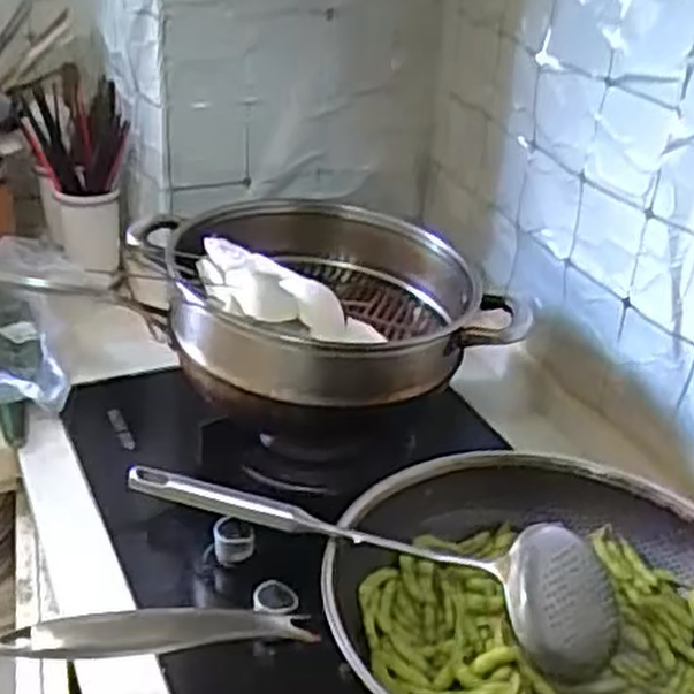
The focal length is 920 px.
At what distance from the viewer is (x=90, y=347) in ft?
3.870

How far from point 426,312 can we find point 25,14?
0.832m

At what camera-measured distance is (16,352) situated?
113.2 cm

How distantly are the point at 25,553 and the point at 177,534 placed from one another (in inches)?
8.04

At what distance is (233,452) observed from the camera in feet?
3.217

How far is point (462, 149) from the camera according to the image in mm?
1219

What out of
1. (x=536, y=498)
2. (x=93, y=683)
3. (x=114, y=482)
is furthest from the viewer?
(x=114, y=482)

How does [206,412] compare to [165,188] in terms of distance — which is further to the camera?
[165,188]

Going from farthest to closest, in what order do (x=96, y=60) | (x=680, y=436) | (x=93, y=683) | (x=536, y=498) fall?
1. (x=96, y=60)
2. (x=680, y=436)
3. (x=536, y=498)
4. (x=93, y=683)

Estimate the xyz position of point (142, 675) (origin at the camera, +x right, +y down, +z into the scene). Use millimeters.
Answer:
(-162, 260, 719)

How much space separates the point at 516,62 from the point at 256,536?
2.047 ft

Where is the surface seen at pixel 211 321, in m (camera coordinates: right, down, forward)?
(-0.123, -0.023, 0.833)

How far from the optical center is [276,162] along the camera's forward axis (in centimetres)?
120.1

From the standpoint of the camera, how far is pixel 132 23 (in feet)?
3.614

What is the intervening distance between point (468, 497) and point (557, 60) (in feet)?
1.642

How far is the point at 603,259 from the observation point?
97.4 cm

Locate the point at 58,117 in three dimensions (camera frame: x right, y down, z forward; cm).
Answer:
(-39.7, -31.5, 127.3)

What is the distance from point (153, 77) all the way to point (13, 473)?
488mm

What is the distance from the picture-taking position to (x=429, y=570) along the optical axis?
2.393 feet

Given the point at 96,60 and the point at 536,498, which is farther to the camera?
the point at 96,60

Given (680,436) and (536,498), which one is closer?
(536,498)

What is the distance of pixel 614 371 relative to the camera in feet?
3.251

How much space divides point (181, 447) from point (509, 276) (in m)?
0.455
